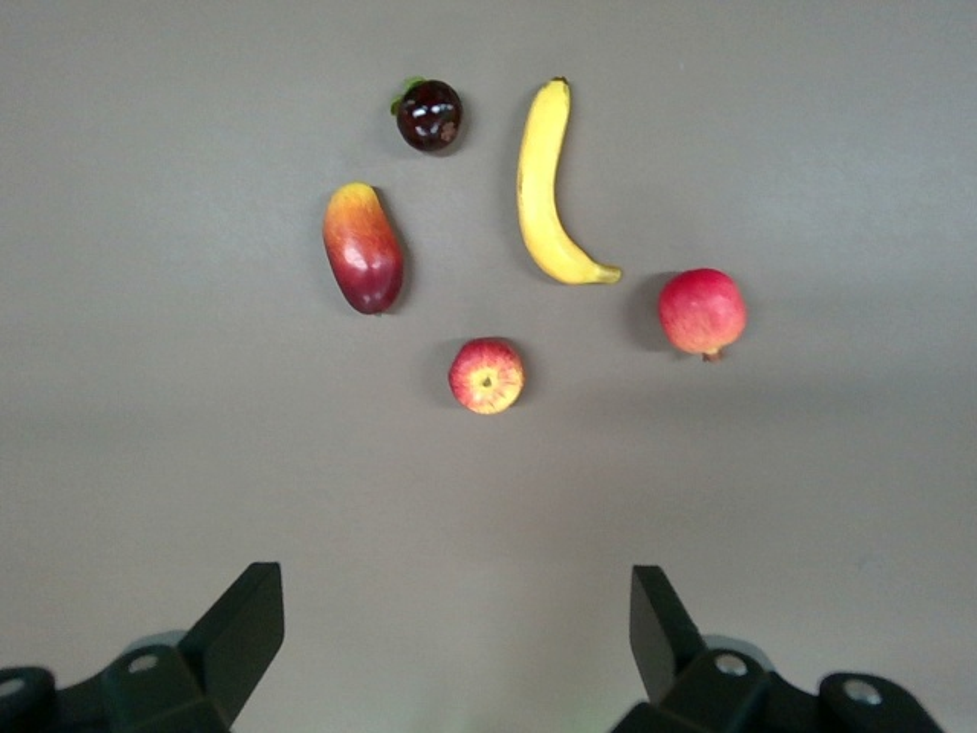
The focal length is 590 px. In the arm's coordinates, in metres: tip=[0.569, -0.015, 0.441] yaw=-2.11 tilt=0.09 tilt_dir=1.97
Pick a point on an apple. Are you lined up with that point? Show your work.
Apple: at (489, 376)
Spot straight below the gripper: (504, 373)
Gap right in the picture: about -0.014 m
Gap up in the picture: about -0.002 m
Picture right, in the arm's axes = (cos(yaw), sin(yaw)) = (cos(-2.11), sin(-2.11)) = (-0.513, -0.858)
Picture up, in the arm's axes = (-sin(yaw), cos(yaw)) = (0.858, -0.513)
Move = gap right * picture right + gap up * picture up = -0.014 * (-0.513, -0.858) + (-0.002) * (0.858, -0.513) = (0.005, 0.013) m
New position = tip + move = (0.569, -0.015) + (0.005, 0.013) = (0.574, -0.002) m
Length of the move = sqrt(0.005^2 + 0.013^2) = 0.014 m
Lined up (within 0.02 m)? 0.014 < 0.02, so yes
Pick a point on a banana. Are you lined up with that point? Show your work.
Banana: at (547, 191)
Spot straight below the gripper: (504, 373)
Gap right in the picture: about 0.041 m
Gap up in the picture: about 0.164 m
Picture right, in the arm's axes = (cos(yaw), sin(yaw)) = (cos(-2.11), sin(-2.11)) = (-0.513, -0.858)
Picture up, in the arm's axes = (-sin(yaw), cos(yaw)) = (0.858, -0.513)
Move = gap right * picture right + gap up * picture up = 0.041 * (-0.513, -0.858) + 0.164 * (0.858, -0.513) = (0.120, -0.119) m
New position = tip + move = (0.569, -0.015) + (0.120, -0.119) = (0.689, -0.134) m
Length of the move = sqrt(0.120^2 + (-0.119)^2) = 0.169 m
Lined up (within 0.02 m)? 0.169 >= 0.02, so no
